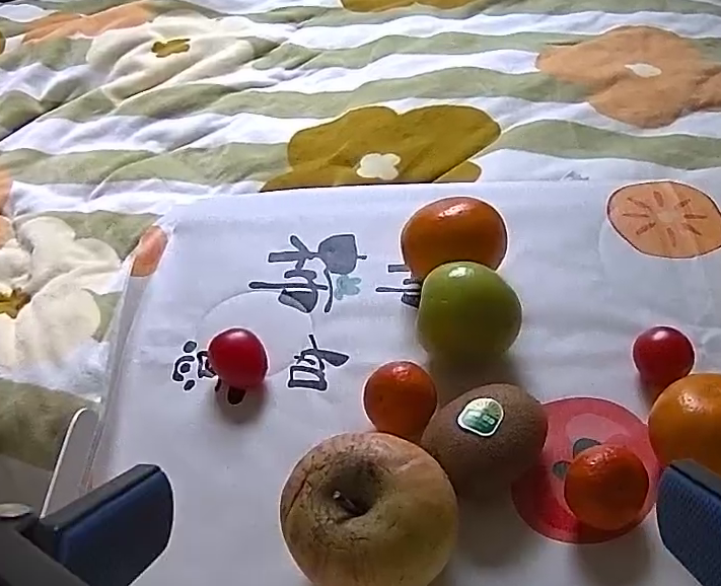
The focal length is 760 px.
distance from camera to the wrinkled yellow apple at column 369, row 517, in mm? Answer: 291 millimeters
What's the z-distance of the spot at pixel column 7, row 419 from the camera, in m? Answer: 0.668 meters
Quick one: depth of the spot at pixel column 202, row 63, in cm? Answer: 111.0 centimeters
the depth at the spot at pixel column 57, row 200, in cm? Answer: 93.7 centimeters
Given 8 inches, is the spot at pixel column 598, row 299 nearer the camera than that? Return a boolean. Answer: False
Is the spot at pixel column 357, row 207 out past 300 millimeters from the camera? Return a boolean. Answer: True
